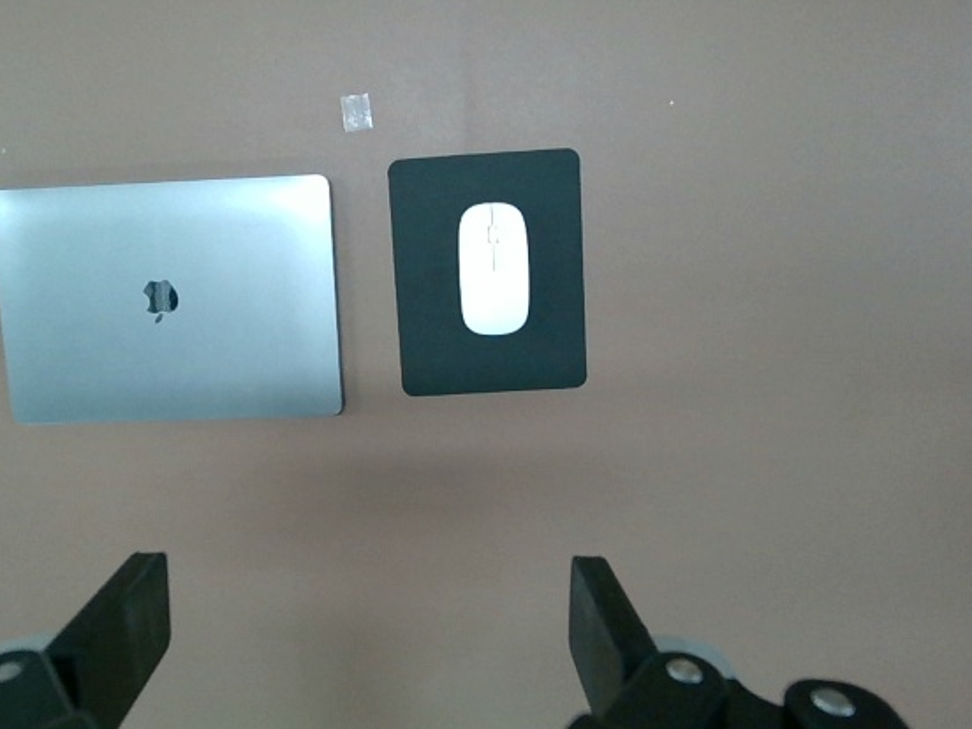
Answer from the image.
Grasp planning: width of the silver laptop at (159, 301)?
0.208 metres
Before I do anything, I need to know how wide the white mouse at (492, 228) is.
0.058 metres
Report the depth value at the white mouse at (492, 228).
0.587 metres
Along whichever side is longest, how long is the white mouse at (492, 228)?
0.114 metres
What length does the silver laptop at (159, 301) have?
0.303 metres
